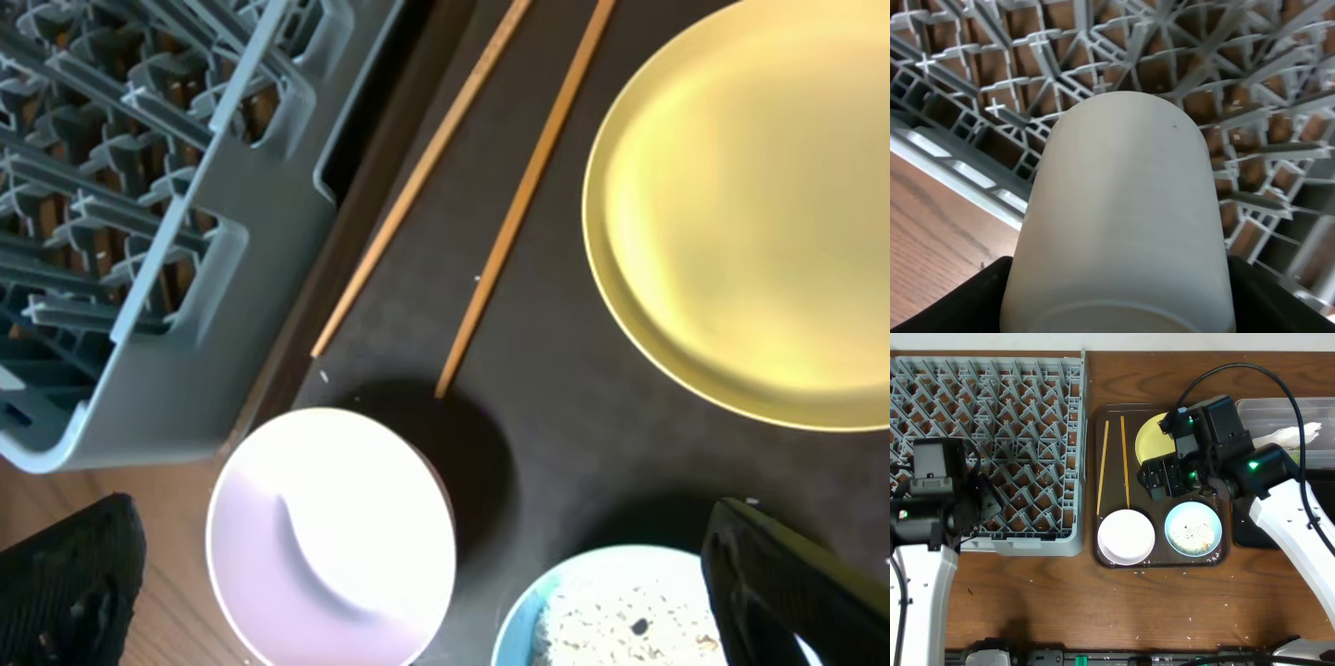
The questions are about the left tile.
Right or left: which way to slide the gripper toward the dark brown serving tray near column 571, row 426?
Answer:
right
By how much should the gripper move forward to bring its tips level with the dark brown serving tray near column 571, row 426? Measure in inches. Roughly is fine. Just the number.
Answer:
6
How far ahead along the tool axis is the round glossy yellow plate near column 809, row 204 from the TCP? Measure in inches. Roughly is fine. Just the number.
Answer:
7
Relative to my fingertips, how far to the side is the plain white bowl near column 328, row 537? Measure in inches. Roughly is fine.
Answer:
left by 2
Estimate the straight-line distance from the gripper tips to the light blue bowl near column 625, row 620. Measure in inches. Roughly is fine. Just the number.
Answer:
8
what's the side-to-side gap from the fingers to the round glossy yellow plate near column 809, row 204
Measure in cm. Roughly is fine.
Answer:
right by 17
